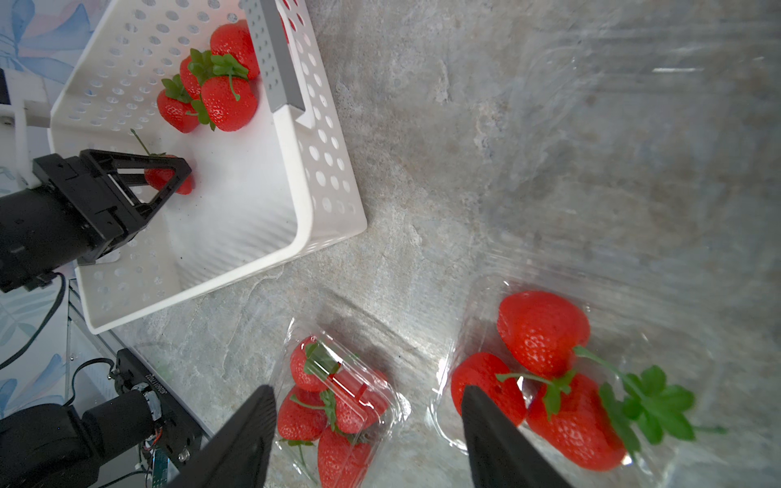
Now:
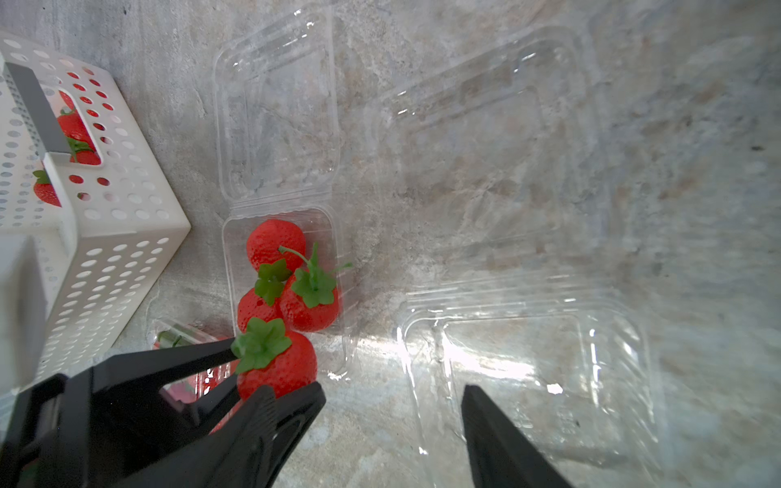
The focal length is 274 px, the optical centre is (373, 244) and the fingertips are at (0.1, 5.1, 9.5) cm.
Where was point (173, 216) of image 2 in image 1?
[357, 210]
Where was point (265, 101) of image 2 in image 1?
[571, 124]
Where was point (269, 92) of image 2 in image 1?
[585, 116]
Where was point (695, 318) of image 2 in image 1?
out of view
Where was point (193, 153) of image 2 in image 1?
[403, 141]
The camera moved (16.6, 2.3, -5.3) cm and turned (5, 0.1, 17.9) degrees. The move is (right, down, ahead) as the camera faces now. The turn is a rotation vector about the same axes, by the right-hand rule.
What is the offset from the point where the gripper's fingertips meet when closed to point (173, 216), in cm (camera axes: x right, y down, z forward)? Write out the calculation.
In image 1: (357, 210)
Lens distortion: small
Corrected for the turn = (357, 210) rotated by (-5, -0.1, -17.9) degrees = (351, 240)
Disparity in x = 351 − 173 = 178 px
Pixels from centre = 351 − 373 = -22 px
Depth = (focal length × move right − pixels from centre × move ahead) ÷ disparity = (274 × 16.6 − (-22) × (-5.3)) ÷ 178 = (4548.4 − 116.6) ÷ 178 = 4431.8 ÷ 178 = 24.9 cm
Right of the camera = (x − centre x) × depth ÷ focal length = (173 − 373) × 24.9 ÷ 274 = -18.2 cm
Down from the camera = (y − centre y) × depth ÷ focal length = (216 − 244) × 24.9 ÷ 274 = -2.5 cm
From the fingertips = (right, down, depth) − fingertips = (-18.2, -2.5, 24.9) − (0.1, 5.1, 9.5) = (-18.3, -7.6, 15.4) cm
Would the fingertips close on that exact spot? no
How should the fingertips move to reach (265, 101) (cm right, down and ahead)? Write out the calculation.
In image 1: (571, 124)
Lens distortion: small
Corrected for the turn = (571, 124) rotated by (-5, -0.1, -17.9) degrees = (521, 100)
Disparity in x = 521 − 265 = 256 px
Pixels from centre = 521 − 373 = 148 px
Depth = (focal length × move right − pixels from centre × move ahead) ÷ disparity = (274 × 16.6 − 148 × (-5.3)) ÷ 256 = (4548.4 − (-784.4)) ÷ 256 = 5332.8 ÷ 256 = 20.8 cm
Right of the camera ≈ -8.1 cm
Down from the camera ≈ -10.1 cm
From the fingertips = (right, down, depth) − fingertips = (-8.1, -10.1, 20.8) − (0.1, 5.1, 9.5) = (-8.2, -15.2, 11.3) cm
Would the fingertips close on that exact spot? no
